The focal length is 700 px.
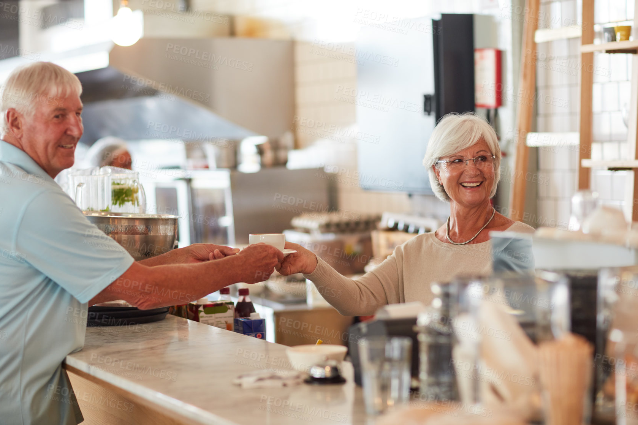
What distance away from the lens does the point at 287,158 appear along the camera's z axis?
604 cm

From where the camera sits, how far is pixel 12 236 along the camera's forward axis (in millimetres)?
1930

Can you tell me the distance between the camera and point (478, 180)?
8.57ft

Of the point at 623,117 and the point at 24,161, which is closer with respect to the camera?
the point at 24,161

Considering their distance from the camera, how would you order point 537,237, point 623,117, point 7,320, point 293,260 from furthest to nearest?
point 623,117
point 293,260
point 7,320
point 537,237

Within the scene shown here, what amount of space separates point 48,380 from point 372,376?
46.6 inches

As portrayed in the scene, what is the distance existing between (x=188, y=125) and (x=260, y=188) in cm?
127

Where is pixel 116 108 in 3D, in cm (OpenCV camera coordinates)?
(-200, -103, 690)

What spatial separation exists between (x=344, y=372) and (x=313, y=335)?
9.18 ft

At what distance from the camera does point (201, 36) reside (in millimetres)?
6489

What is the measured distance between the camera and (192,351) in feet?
6.69

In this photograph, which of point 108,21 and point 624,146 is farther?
point 108,21

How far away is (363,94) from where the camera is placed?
494 centimetres

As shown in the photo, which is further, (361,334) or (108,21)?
(108,21)

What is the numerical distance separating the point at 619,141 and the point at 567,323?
2862mm

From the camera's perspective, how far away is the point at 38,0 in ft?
30.1

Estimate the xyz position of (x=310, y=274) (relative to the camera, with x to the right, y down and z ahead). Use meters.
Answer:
(-0.03, 0.23, 2.60)

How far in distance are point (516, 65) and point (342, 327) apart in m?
1.97

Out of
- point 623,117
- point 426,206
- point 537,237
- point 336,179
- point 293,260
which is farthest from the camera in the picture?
point 336,179

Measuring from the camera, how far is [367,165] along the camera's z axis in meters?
4.93

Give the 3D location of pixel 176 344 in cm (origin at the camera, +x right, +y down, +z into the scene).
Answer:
(-43, 40, 214)

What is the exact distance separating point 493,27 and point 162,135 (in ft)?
12.5

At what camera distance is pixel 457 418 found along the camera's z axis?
3.36 ft
